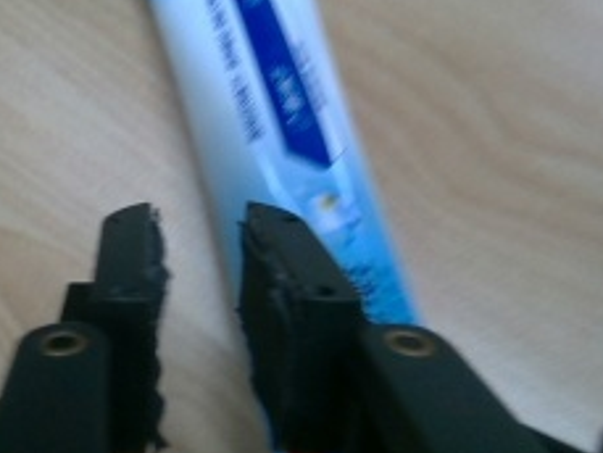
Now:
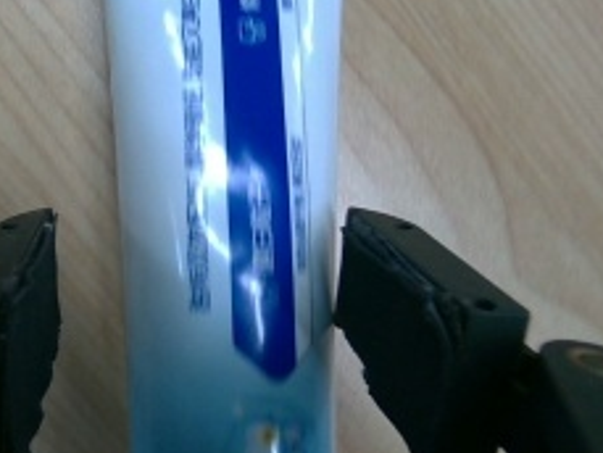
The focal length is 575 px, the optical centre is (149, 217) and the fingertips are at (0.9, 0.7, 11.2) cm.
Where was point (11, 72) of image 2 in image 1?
[101, 86]
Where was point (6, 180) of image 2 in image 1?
[107, 148]
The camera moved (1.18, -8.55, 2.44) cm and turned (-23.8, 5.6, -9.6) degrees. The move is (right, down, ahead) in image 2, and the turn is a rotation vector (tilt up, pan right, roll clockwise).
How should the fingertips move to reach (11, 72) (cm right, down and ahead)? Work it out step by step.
Match in image 1: (101, 86)
Lens distortion: small
Corrected for the turn = (101, 86) rotated by (23.8, -5.6, 9.6) degrees = (78, -227)
Disparity in y = -227 - 72 = -299 px
Pixels from centre = -227 - 217 = -444 px
Depth = (focal length × move down - pixels from centre × move ahead) / disparity = (575 × (-8.55) - (-444) × 2.44) / (-299) = (-4916.25 - (-1083.36)) / (-299) = -3832.89 / (-299) = 12.8 cm
Right of the camera = (x - centre x) × depth / focal length = (11 - 149) × 12.8 / 575 = -3.1 cm
Down from the camera = (y - centre y) × depth / focal length = (72 - 217) × 12.8 / 575 = -3.2 cm
From the fingertips = (right, down, depth) - fingertips = (-3.1, -3.2, 12.8) - (0.9, 0.7, 11.2) = (-4.0, -3.9, 1.6) cm
Between the fingers? no
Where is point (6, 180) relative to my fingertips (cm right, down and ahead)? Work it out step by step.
Match in image 1: (107, 148)
Lens distortion: small
Corrected for the turn = (107, 148) rotated by (23.8, -5.6, 9.6) degrees = (75, -138)
Disparity in y = -138 - 180 = -318 px
Pixels from centre = -138 - 217 = -355 px
Depth = (focal length × move down - pixels from centre × move ahead) / disparity = (575 × (-8.55) - (-355) × 2.44) / (-318) = (-4916.25 - (-866.2)) / (-318) = -4050.05 / (-318) = 12.7 cm
Right of the camera = (x - centre x) × depth / focal length = (6 - 149) × 12.7 / 575 = -3.2 cm
Down from the camera = (y - centre y) × depth / focal length = (180 - 217) × 12.7 / 575 = -0.8 cm
From the fingertips = (right, down, depth) - fingertips = (-3.2, -0.8, 12.7) - (0.9, 0.7, 11.2) = (-4.1, -1.5, 1.5) cm
Between the fingers? no
